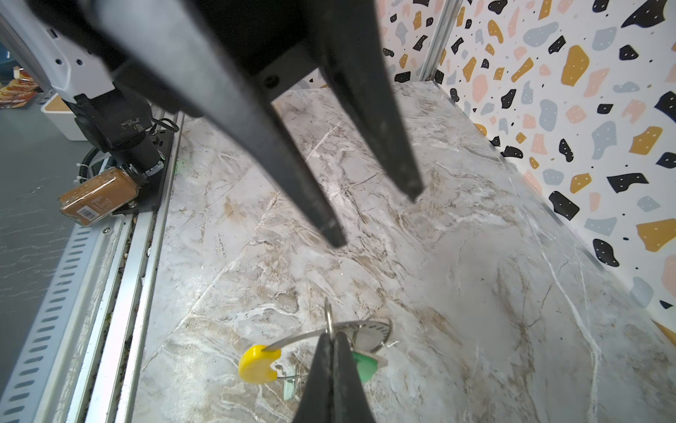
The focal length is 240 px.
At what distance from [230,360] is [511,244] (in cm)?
47.9

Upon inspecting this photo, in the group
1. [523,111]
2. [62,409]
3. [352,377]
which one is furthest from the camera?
[523,111]

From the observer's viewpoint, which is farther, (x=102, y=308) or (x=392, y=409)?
(x=102, y=308)

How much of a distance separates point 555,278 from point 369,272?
1.024ft

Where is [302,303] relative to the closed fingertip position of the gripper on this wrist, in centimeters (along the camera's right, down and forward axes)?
(-4.1, 7.5, 24.2)

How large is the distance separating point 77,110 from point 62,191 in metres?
0.182

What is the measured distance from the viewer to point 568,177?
1.539 ft

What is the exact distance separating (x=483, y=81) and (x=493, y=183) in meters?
0.283

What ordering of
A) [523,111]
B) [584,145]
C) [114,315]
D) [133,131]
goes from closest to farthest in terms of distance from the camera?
[114,315]
[133,131]
[584,145]
[523,111]

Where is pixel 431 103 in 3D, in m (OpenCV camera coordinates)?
(0.284, -0.281, 0.675)

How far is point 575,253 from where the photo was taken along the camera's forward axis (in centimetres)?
42.0

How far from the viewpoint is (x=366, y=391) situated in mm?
284

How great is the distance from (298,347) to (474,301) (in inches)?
10.50

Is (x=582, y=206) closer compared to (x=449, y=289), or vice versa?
(x=449, y=289)

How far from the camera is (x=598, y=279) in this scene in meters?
0.396

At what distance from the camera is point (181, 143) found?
0.504 metres

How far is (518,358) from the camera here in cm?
31.8

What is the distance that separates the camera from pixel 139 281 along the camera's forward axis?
339mm

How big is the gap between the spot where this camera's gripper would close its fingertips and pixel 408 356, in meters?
0.271

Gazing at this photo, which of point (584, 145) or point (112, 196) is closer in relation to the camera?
point (112, 196)

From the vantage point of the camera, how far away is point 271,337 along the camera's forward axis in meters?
0.310

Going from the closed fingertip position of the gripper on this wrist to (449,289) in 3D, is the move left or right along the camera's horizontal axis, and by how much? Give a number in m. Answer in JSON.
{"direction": "right", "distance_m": 0.182}

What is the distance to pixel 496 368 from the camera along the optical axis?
0.309 meters

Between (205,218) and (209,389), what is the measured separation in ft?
0.768

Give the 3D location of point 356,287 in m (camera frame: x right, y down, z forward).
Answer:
(0.036, 0.110, 0.356)

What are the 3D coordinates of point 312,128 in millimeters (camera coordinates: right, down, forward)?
(-48, -180, 566)

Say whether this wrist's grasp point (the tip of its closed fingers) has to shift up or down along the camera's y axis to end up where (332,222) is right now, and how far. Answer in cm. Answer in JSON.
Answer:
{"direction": "up", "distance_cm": 4.7}
